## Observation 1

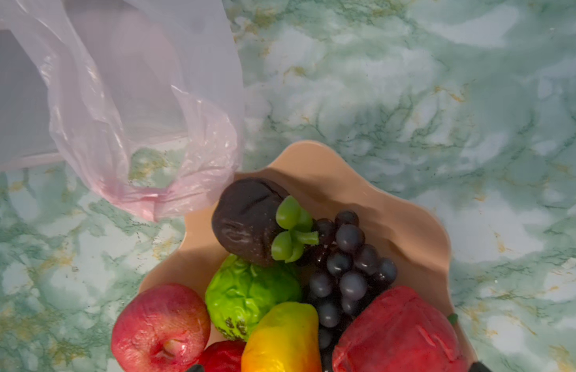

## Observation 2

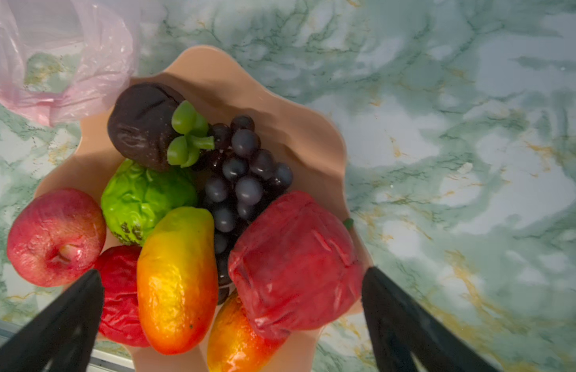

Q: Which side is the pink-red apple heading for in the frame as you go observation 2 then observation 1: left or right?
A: right
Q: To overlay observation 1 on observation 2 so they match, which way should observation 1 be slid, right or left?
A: left
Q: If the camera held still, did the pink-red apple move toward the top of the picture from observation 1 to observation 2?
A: yes
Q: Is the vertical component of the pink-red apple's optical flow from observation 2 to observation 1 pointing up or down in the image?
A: down
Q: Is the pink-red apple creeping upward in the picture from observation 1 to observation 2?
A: yes
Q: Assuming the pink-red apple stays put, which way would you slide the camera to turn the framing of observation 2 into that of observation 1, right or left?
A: left
